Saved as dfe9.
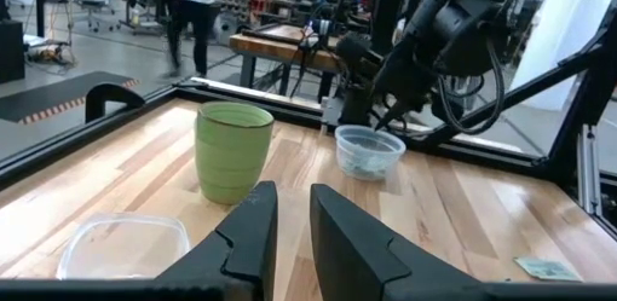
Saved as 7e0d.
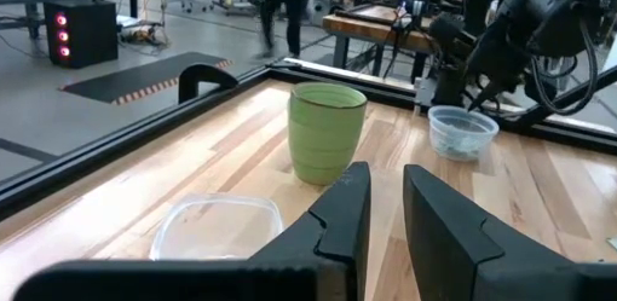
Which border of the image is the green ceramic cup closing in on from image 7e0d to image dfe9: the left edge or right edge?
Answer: left edge
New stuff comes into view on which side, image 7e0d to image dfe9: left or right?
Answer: right
